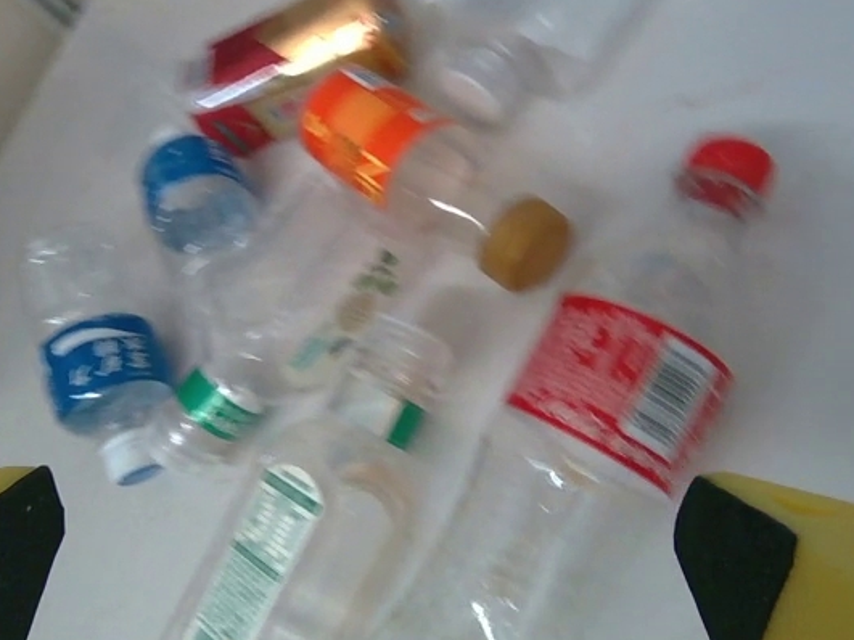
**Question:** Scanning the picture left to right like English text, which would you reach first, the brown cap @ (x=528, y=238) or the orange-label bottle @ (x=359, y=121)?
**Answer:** The orange-label bottle

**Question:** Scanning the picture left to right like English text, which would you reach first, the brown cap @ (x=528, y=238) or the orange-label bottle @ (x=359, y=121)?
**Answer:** The orange-label bottle

